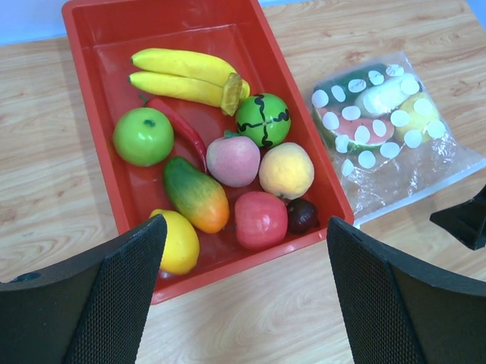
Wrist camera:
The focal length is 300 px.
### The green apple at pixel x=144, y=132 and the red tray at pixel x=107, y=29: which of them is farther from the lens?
The more distant is the red tray.

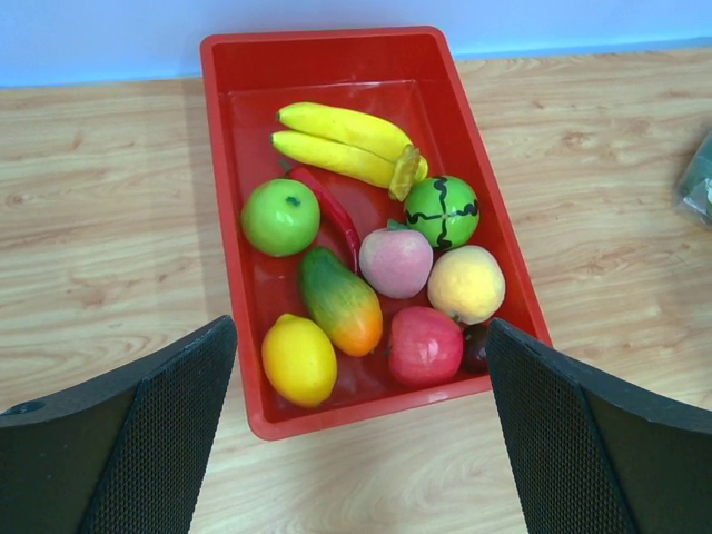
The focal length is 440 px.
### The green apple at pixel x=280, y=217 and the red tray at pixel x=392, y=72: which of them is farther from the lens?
The more distant is the red tray.

